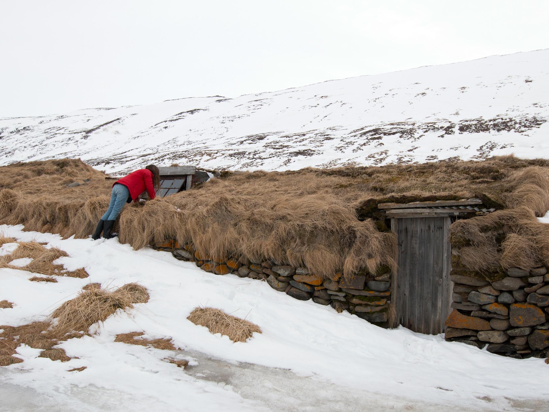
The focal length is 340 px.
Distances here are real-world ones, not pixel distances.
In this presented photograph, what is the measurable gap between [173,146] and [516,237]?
80.6 feet

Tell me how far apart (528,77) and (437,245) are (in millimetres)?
27216

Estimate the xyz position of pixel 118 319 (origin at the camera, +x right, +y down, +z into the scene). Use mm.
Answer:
(-1813, 1313, 4004)

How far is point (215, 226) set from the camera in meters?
6.15

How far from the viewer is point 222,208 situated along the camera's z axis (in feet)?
21.0

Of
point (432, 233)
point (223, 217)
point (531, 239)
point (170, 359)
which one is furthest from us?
point (223, 217)

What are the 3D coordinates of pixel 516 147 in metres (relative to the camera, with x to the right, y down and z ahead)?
(8.79, -2.13, 11.97)

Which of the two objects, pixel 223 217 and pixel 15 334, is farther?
pixel 223 217

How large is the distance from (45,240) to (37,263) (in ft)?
7.20

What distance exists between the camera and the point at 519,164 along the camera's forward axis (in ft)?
22.9

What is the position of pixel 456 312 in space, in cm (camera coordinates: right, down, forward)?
(256, 150, 465)

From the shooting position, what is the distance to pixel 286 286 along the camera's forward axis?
18.3 feet

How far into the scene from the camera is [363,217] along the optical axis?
18.2 feet

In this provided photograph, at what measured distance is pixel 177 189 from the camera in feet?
30.2

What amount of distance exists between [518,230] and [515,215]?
9.2 inches

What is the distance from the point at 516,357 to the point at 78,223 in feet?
27.3

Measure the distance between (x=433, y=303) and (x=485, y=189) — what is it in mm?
2118

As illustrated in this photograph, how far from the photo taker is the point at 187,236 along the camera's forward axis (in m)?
6.43

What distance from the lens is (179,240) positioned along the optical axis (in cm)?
647

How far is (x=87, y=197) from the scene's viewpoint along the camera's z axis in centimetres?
870

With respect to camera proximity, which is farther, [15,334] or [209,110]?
[209,110]

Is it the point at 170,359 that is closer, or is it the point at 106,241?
the point at 170,359

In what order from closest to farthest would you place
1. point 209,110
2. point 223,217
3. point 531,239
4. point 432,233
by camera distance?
point 531,239
point 432,233
point 223,217
point 209,110
